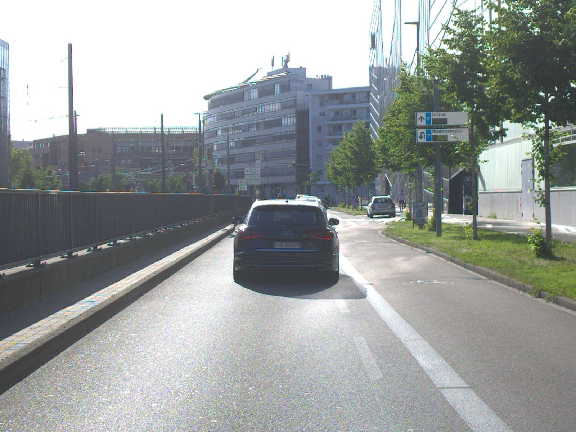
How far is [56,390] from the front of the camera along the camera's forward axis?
969cm

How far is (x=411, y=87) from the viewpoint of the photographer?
185ft

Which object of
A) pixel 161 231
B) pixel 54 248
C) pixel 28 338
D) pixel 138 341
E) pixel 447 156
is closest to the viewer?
pixel 28 338

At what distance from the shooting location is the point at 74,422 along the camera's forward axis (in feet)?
27.1

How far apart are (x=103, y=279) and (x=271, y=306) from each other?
156 inches

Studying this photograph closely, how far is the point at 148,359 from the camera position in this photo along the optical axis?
1147 cm

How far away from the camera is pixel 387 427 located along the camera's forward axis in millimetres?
8176

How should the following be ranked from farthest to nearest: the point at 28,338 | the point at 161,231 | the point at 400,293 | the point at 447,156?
the point at 447,156
the point at 161,231
the point at 400,293
the point at 28,338

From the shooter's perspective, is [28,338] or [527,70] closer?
[28,338]

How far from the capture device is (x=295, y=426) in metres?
8.23

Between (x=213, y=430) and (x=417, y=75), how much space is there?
4911cm

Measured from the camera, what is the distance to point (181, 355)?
11773mm

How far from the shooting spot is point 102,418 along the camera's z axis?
852 cm

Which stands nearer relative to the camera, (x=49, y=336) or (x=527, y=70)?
(x=49, y=336)

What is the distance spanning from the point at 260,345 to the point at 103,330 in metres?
2.23

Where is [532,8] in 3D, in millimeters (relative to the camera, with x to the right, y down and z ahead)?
(5089, -4285, 25609)

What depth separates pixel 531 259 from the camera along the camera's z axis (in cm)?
2665

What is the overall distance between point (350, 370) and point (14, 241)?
5385 millimetres

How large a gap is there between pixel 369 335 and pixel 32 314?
3880 mm

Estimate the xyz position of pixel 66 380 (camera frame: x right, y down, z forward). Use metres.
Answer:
(-1.83, 1.35, 10.18)

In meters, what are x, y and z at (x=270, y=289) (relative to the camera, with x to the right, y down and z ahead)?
(-0.29, 1.19, 19.97)

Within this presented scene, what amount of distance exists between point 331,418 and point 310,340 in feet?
14.9

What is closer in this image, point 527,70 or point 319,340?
point 319,340
